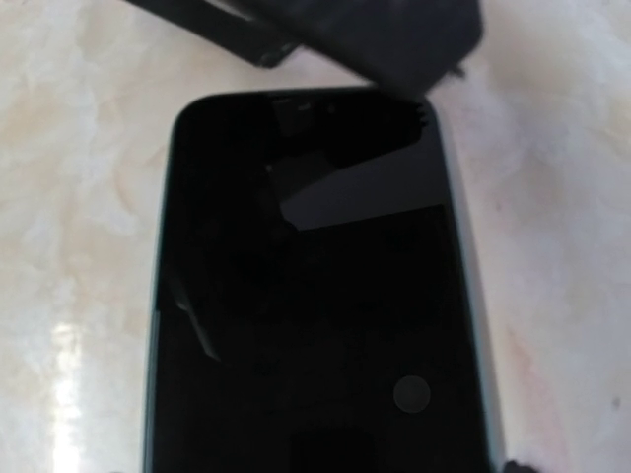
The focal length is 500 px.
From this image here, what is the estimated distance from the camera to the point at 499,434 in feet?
0.330

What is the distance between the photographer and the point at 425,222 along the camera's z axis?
0.117 metres

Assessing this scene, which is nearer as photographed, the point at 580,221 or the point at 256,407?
the point at 256,407

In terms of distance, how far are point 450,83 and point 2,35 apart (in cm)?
16.8

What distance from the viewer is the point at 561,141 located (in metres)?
0.137

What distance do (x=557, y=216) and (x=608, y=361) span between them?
0.040m

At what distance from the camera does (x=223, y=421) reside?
0.330 feet

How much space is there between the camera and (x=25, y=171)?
5.45 inches

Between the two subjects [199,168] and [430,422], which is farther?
[199,168]

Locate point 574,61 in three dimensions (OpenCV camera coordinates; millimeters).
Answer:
(89, -59, 152)

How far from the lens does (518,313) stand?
0.114 meters

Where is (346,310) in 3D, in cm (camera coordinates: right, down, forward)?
(0.8, 1.6, 10.9)

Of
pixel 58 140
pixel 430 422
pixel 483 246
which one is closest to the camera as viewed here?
pixel 430 422

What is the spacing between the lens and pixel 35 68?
0.159 m

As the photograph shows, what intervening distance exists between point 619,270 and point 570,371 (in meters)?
0.032

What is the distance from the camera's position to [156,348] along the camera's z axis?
10.9cm

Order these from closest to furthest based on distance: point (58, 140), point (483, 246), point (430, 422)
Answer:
point (430, 422)
point (483, 246)
point (58, 140)

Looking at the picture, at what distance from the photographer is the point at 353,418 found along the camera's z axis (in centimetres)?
9.9

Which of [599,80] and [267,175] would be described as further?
[599,80]

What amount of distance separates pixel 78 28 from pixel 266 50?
3.06 inches

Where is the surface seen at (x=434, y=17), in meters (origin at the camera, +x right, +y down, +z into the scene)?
(0.015, -0.026, 0.057)

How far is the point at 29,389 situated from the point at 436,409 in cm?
9.4

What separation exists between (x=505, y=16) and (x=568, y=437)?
138 mm
